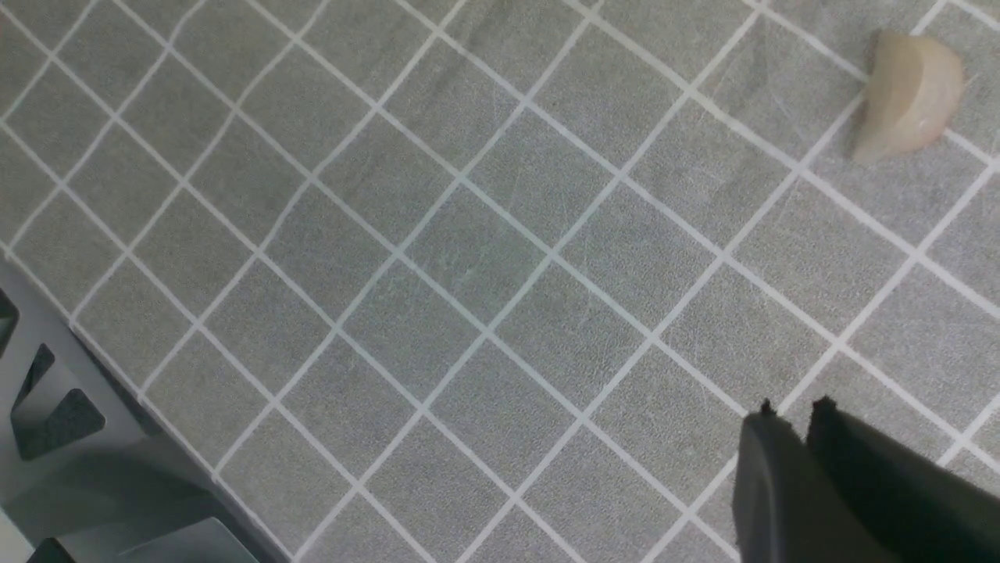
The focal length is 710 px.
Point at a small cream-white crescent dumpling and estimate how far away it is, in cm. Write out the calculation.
Location: (915, 84)
Edge pixels: (901, 153), (925, 37)
Size in the image = √((925 − 901)² + (153 − 37)²) = 118 px
Real size ≈ 3.9 cm
Distance = focal length × real size ÷ size in the image = 710 × 3.9 ÷ 118 = 23.5 cm
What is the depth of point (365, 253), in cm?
28.5
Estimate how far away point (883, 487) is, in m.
0.09
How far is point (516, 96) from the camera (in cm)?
27.8
